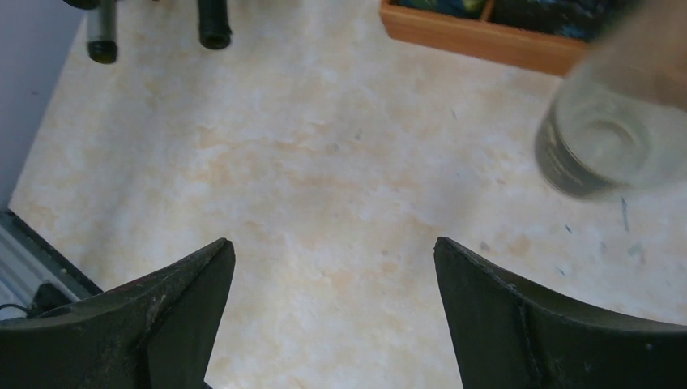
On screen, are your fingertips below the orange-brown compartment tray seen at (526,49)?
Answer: yes
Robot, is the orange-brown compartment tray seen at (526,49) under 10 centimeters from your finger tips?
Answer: no
